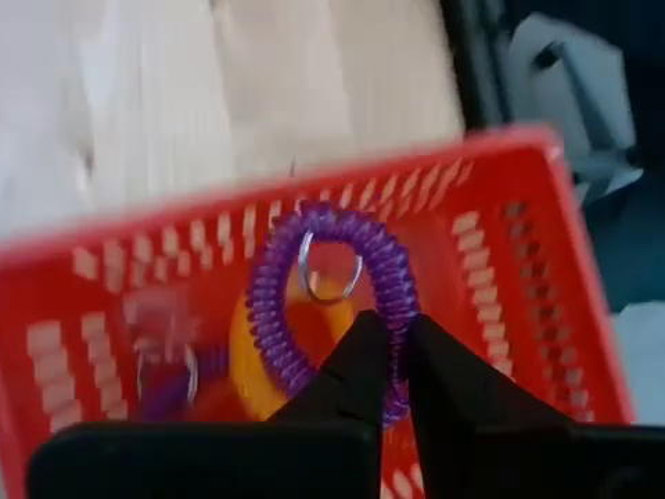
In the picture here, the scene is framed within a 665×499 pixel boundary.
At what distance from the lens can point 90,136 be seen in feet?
0.645

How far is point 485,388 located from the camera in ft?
0.223

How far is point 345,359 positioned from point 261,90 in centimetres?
17.1

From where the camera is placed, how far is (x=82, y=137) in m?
0.195

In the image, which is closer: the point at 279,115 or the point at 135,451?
the point at 135,451

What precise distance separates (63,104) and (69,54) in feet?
0.077

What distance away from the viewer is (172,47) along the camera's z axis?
211mm

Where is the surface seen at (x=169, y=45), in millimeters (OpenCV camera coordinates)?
(-75, -95, 210)

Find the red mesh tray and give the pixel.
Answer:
[529,264]

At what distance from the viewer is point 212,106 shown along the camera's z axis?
0.689 feet

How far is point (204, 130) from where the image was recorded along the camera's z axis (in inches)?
8.16

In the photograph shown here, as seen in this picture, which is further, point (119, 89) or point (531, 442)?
point (119, 89)

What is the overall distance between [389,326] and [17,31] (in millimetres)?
209

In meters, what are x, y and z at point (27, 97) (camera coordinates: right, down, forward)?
(-0.129, -0.064, 0.193)

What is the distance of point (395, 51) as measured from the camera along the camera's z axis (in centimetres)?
23.9

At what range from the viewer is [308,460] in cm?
3.6

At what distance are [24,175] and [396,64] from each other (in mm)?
182

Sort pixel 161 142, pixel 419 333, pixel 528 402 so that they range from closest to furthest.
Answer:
pixel 528 402, pixel 419 333, pixel 161 142
